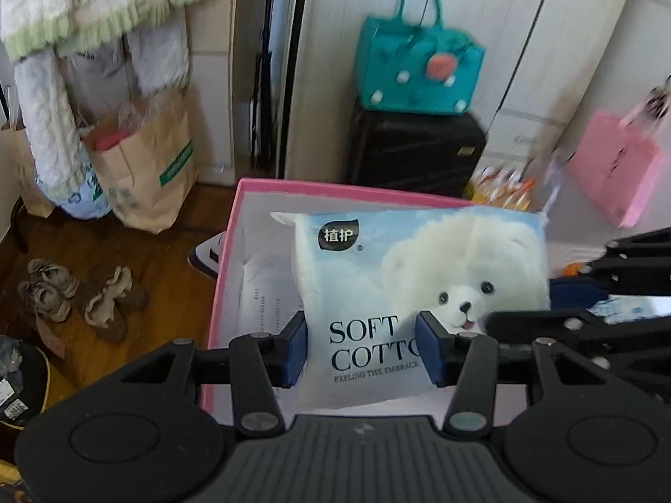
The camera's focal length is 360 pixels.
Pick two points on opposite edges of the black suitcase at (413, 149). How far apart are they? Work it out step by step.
Real size ≈ 35.8 cm
Edges: (349, 142), (479, 157)
Size in the image = √((479 - 349)² + (157 - 142)²) = 131 px
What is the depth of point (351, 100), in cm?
98.6
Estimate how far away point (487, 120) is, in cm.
110.7
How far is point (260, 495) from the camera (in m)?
0.039
